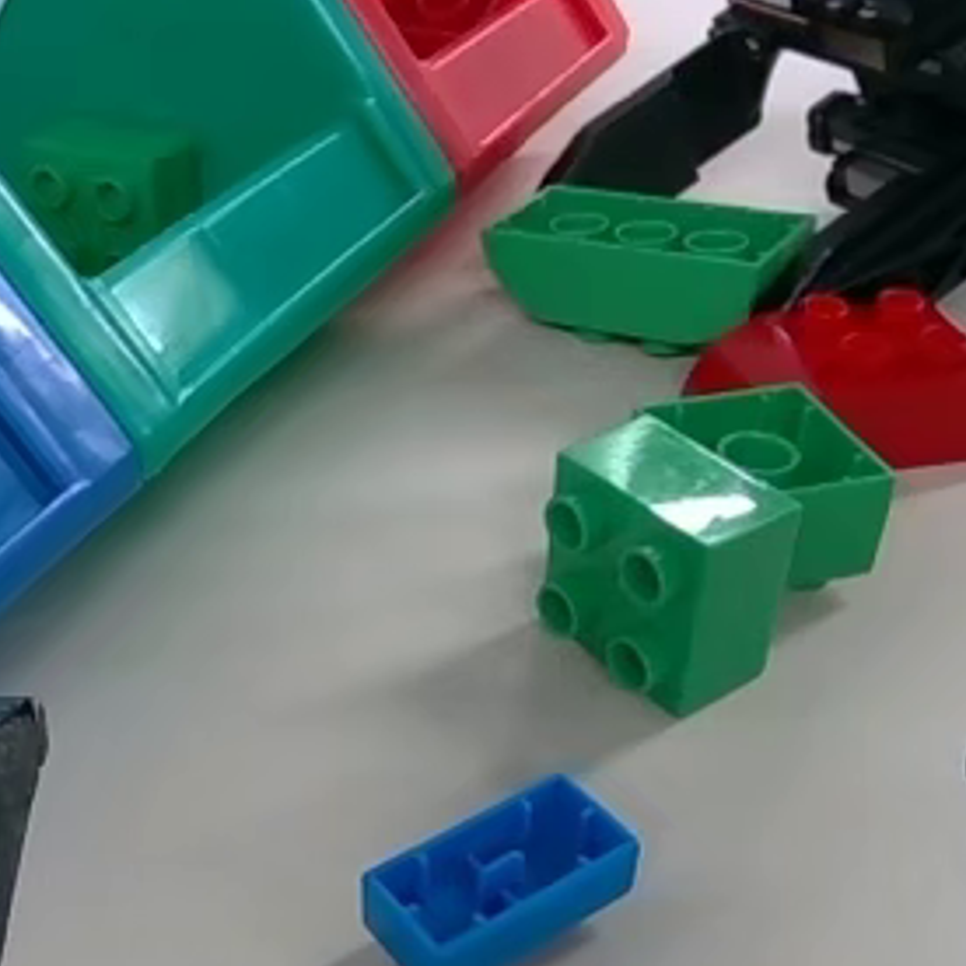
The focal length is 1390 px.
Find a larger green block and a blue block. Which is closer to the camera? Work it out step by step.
Larger green block: at (673, 547), depth ≈ 19.4 cm
Blue block: at (509, 880), depth ≈ 16.8 cm
Comparison: 16.8 < 19.4
Answer: blue block
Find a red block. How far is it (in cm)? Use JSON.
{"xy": [890, 365], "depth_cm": 25.0}
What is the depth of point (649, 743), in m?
0.204
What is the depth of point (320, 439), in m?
0.268
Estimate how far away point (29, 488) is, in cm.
18.8
